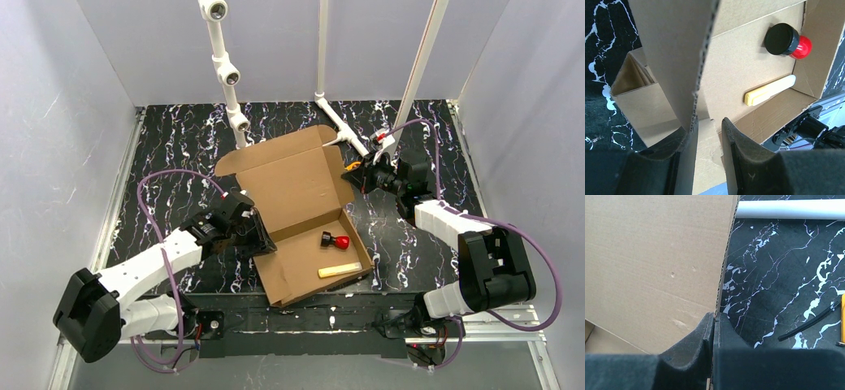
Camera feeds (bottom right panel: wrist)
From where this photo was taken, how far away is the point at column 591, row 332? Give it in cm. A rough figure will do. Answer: Depth: 38 cm.
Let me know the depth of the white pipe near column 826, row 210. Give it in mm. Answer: Roughly 278 mm.
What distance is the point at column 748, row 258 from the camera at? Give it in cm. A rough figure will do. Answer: Close to 32 cm.
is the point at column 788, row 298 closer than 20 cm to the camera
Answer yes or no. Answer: No
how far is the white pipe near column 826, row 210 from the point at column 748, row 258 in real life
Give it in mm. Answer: It comes to 120 mm.
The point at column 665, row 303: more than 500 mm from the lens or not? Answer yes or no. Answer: No
